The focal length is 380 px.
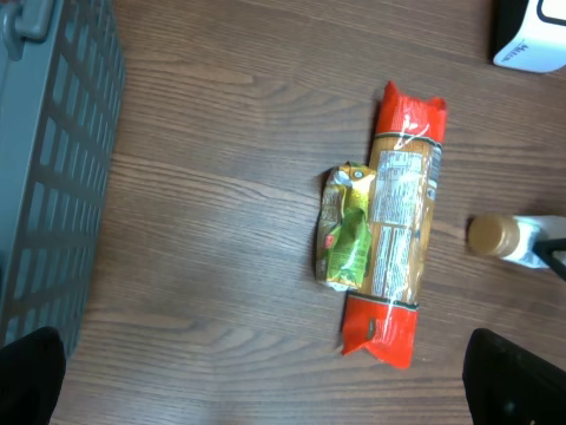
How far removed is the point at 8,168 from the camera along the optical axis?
0.171m

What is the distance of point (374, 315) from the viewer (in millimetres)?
407

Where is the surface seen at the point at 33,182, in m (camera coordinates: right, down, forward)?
(-0.127, -0.015, 0.186)

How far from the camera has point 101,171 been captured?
1.190 feet

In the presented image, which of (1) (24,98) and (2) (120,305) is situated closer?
(1) (24,98)

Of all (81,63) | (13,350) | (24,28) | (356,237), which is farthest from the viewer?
(356,237)

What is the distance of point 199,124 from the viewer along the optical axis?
431 mm

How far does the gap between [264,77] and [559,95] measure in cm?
38.0

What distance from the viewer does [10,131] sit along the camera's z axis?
0.565 feet

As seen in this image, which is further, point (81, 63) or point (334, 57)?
point (334, 57)

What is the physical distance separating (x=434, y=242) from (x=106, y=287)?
377 millimetres

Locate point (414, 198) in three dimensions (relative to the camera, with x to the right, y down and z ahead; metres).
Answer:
(0.140, -0.014, 0.418)

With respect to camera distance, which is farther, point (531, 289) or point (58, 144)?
point (531, 289)

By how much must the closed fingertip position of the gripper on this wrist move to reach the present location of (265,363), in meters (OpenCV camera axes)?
(-0.013, 0.132, 0.326)

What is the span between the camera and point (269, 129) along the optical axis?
444mm

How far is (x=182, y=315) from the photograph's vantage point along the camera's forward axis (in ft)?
1.348

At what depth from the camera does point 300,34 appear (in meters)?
0.459

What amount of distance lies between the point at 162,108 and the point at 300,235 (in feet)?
0.698

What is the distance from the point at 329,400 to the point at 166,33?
456 mm

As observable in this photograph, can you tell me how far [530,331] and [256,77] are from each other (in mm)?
445

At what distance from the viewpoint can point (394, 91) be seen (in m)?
0.436

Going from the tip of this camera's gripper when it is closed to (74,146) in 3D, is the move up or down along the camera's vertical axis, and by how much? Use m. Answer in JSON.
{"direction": "up", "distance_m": 0.079}

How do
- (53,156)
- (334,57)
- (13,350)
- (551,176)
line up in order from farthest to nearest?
(551,176)
(334,57)
(53,156)
(13,350)

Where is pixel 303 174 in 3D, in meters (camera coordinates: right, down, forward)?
(0.023, -0.044, 0.446)

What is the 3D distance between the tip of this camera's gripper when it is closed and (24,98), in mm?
168

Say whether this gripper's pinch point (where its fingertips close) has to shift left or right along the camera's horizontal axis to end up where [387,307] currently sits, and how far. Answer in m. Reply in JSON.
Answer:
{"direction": "right", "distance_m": 0.115}

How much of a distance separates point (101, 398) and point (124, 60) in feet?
1.169
